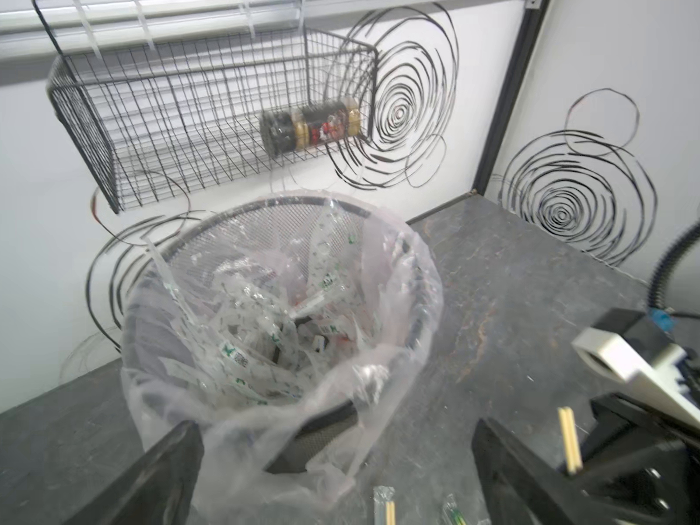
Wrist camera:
Give me the depth of the spot at (573, 444). Give it in inches. Answer: 9.5 inches.
Give me the depth of the spot at (12, 189). Give it in inches. Answer: 12.8 inches.
Give me the depth of the spot at (12, 89). Give it in inches. Answer: 11.2 inches.
Give me the depth of the spot at (178, 288). Give it in inches. Answer: 10.0 inches.
Give me the depth of the spot at (322, 468). Give it in inches. Answer: 7.5 inches.
Give me the depth of the spot at (168, 128). Give it in inches. Answer: 14.5 inches.
Checking: how far is the spot at (253, 213) from my camera right now? Give it in inches. Answer: 12.4 inches.
Tell me how far it is between the spot at (168, 128) and the spot at (12, 89). Give it in inches. Answer: 5.5 inches.
